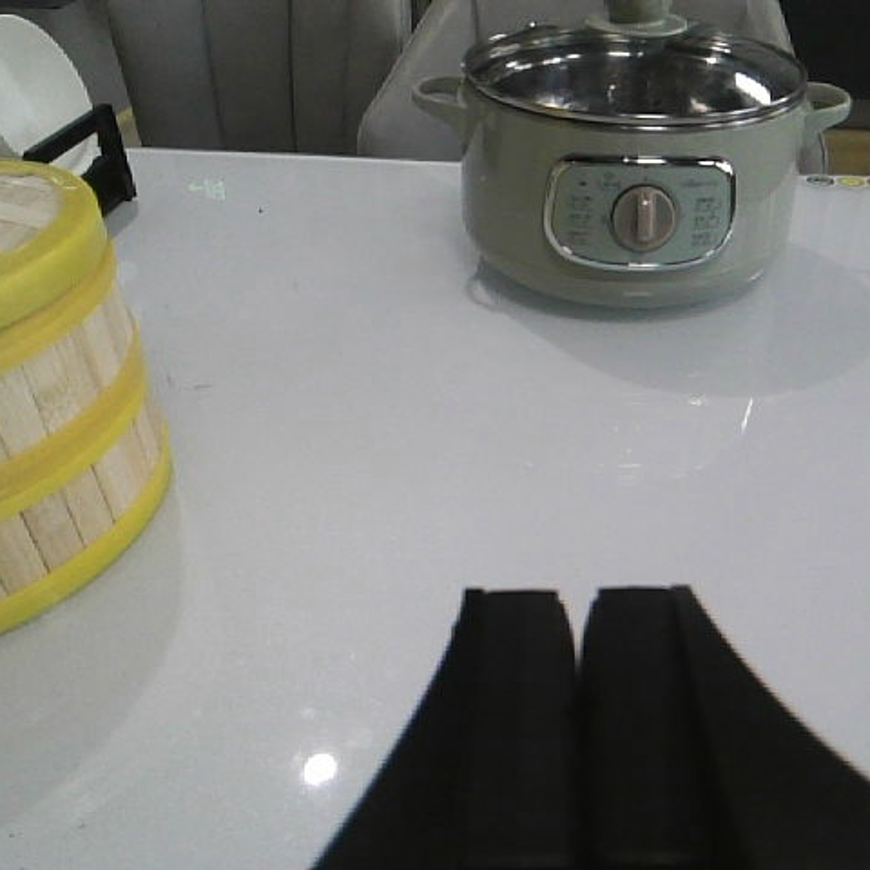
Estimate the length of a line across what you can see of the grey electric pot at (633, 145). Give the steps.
True span ≈ 24.7 cm
Edges: (464, 76), (788, 233)
Span in the image = √((788 - 464)² + (233 - 76)²) = 360 px
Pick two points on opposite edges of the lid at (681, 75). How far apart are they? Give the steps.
True span ≈ 23.2 cm
Edges: (468, 78), (805, 74)
Span in the image = √((805 - 468)² + (78 - 74)²) = 337 px
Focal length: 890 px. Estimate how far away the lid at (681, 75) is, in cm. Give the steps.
Distance = focal length · true span / span in the image = 890 · 23.2 / 337 = 61.3 cm
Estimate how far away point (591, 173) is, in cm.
54.7
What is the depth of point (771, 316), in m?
0.64
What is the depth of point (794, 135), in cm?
59.5
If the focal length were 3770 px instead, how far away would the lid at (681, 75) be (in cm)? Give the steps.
Distance = focal length · true span / span in the image = 3770 · 23.2 / 337 = 259.5 cm
